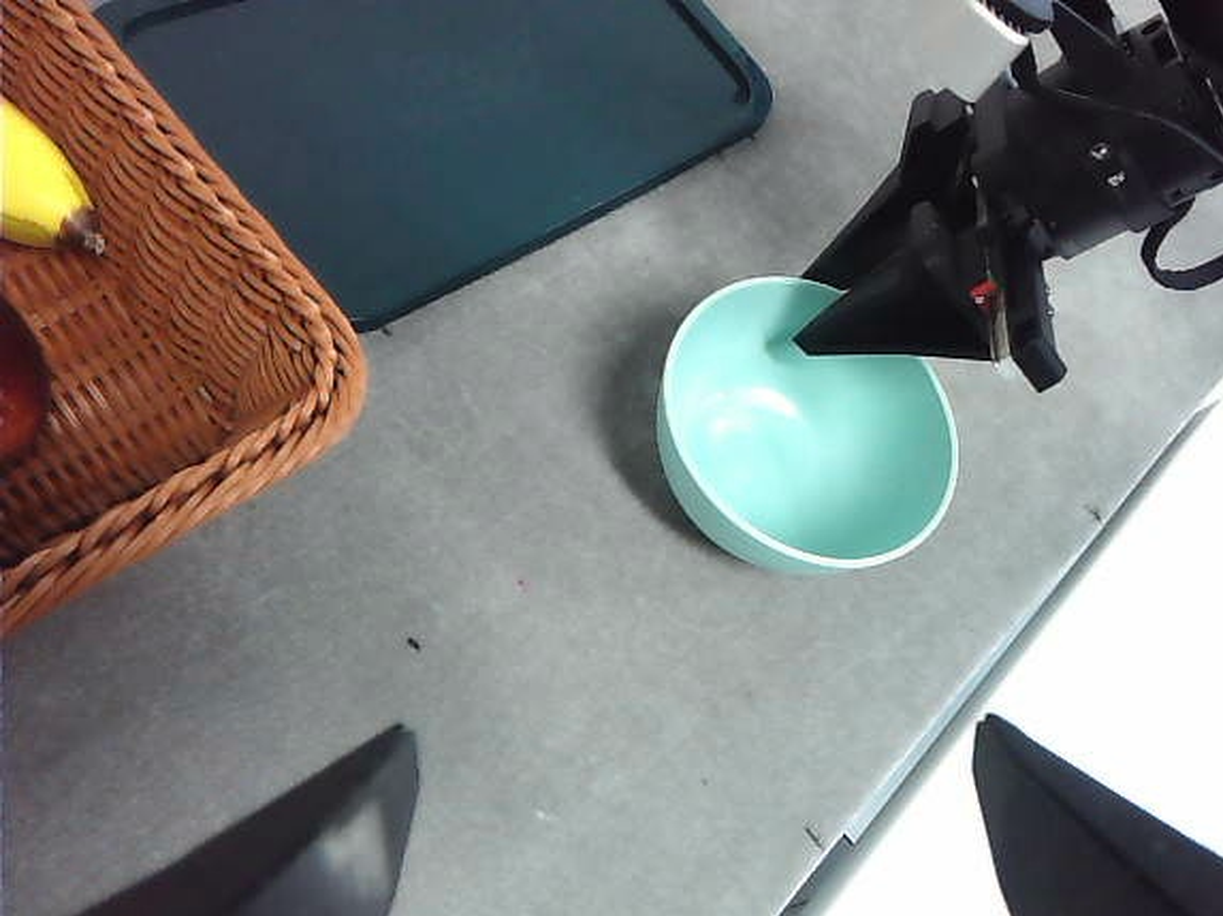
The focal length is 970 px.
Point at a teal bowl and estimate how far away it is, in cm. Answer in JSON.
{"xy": [820, 500], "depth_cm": 40.0}
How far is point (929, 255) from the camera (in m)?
0.331
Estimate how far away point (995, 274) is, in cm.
32.2
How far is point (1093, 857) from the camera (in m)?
0.090
